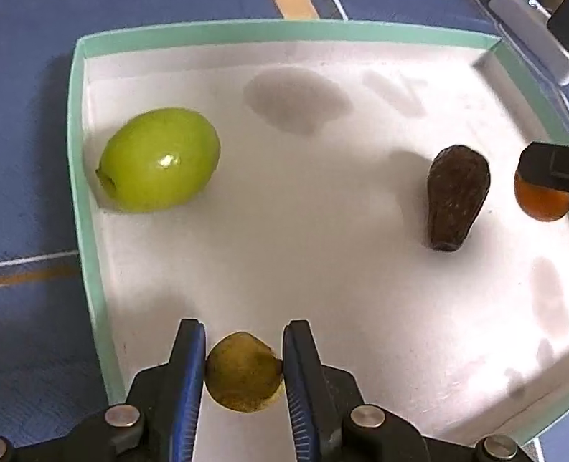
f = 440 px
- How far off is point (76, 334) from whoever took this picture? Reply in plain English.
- Point (76, 334) is at a depth of 14.9 cm.
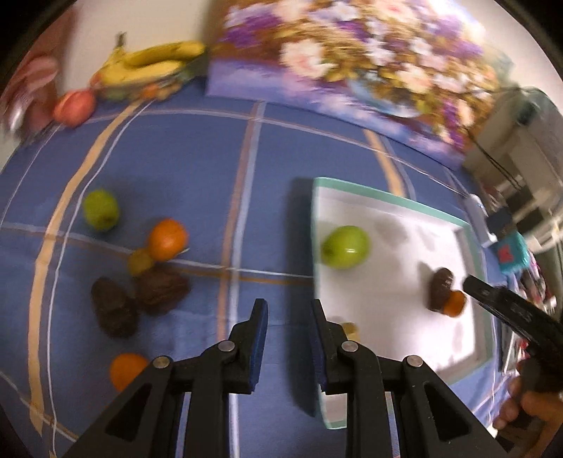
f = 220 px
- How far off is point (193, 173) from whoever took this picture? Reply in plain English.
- Point (193, 173) is at a depth of 21.2 cm.
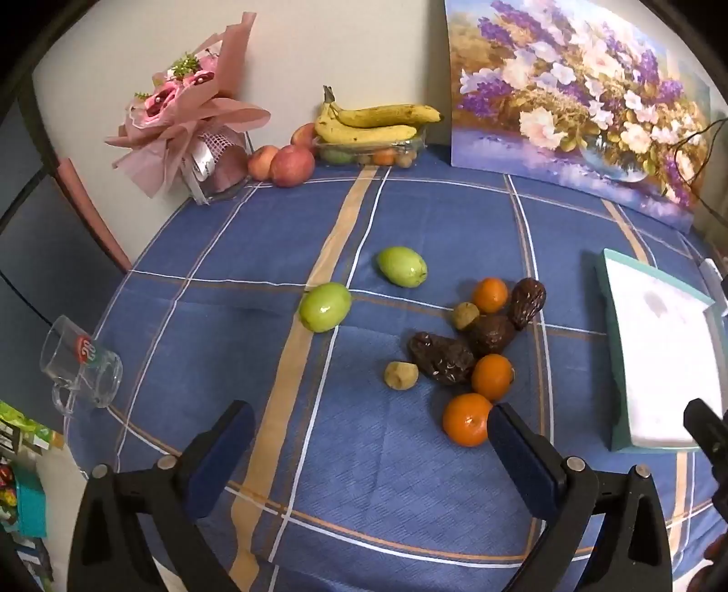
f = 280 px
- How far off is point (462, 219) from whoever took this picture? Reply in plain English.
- Point (462, 219) is at a depth of 32.0 cm.
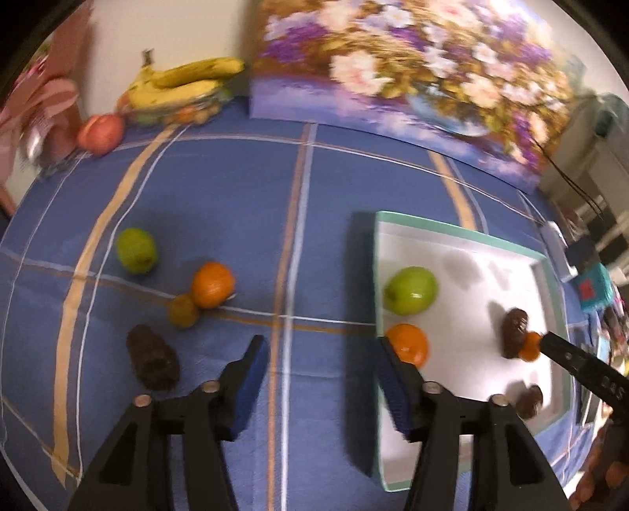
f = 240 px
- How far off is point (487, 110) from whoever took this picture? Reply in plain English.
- Point (487, 110) is at a depth of 25.2 cm.
